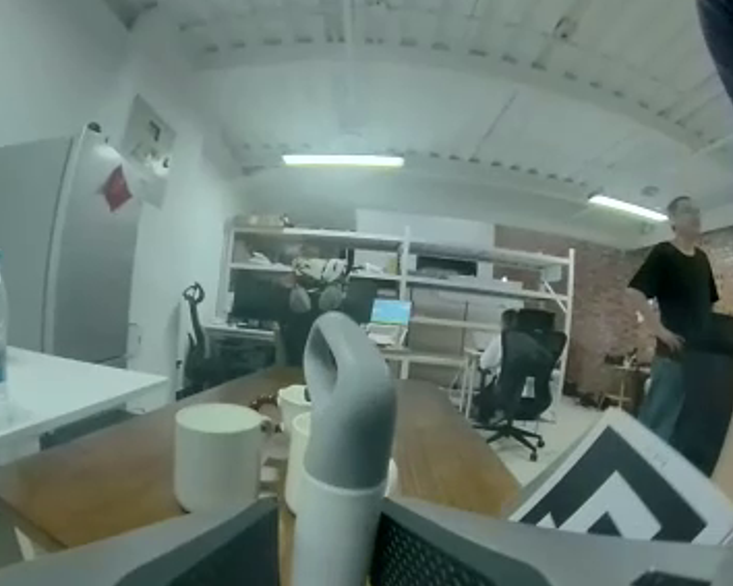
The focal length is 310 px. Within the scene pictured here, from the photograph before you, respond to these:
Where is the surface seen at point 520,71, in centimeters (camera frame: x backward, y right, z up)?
(-215.9, 124.1, 175.6)

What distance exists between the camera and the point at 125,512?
7.43 inches

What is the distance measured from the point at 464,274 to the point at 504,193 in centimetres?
130.7

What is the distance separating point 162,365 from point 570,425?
4601 mm

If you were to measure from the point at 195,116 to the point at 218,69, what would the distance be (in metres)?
0.452

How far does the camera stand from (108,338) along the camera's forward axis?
104.3 centimetres

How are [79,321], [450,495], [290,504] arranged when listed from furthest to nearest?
[79,321] → [450,495] → [290,504]

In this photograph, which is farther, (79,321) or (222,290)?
(222,290)

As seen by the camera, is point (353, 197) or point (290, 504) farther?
point (353, 197)

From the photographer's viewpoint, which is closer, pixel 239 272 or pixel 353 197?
pixel 239 272

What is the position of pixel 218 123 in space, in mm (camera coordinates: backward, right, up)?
(-2952, -1516, 1866)

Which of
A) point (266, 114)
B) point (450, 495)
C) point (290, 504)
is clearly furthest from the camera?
point (266, 114)

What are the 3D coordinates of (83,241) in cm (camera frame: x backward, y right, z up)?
(-87.1, -101.2, 22.3)

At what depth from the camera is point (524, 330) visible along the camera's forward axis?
2.499m

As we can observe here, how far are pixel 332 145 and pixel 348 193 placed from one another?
2.571 ft

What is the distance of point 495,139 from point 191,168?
3135 mm

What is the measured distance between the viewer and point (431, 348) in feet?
16.480

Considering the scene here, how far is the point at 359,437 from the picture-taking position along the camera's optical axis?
0.077 meters

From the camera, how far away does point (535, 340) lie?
243.1 cm

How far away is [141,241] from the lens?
175.4 centimetres

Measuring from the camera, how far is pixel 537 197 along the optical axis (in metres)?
4.429

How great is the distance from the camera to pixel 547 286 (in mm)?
3978

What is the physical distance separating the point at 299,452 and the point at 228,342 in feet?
9.316
